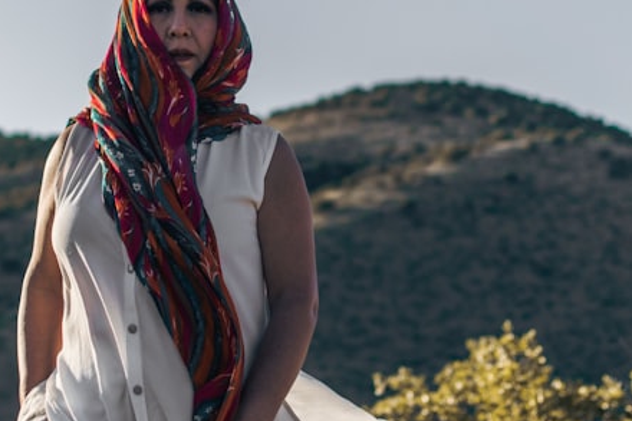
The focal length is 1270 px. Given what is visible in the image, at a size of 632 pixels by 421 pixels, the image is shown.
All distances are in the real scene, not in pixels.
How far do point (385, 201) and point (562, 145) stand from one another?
303 inches

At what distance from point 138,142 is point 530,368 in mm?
7331

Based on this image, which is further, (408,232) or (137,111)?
(408,232)

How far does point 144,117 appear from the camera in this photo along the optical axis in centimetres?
243

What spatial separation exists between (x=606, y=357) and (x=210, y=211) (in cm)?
3234

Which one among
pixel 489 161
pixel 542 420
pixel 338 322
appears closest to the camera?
pixel 542 420

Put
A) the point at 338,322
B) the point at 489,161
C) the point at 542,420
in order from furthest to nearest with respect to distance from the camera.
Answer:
the point at 489,161, the point at 338,322, the point at 542,420

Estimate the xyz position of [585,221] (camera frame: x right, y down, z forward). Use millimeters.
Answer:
(8305, 348, 40914)

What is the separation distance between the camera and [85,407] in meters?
2.31

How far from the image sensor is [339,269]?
126ft

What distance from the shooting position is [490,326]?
3533 cm

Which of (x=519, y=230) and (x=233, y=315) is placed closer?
(x=233, y=315)

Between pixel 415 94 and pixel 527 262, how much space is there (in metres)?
23.4

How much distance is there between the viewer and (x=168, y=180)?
237cm

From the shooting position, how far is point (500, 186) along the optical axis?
4327 centimetres

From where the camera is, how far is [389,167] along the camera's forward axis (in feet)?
155

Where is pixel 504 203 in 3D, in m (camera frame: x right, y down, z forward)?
(6.04, -0.24, 42.11)

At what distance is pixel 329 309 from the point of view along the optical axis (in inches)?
1428

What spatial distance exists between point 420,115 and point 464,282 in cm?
2054

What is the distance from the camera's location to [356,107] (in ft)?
198

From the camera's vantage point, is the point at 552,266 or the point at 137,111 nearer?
the point at 137,111

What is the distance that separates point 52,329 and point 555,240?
37950 mm

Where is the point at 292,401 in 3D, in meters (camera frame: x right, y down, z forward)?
(-0.05, 0.42, 2.82)
